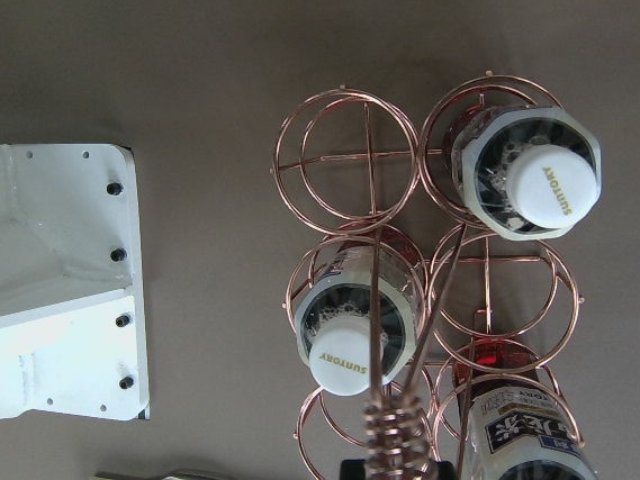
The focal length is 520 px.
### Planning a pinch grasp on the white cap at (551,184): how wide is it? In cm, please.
I'd say 3.3 cm.

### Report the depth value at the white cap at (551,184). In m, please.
About 0.195 m.

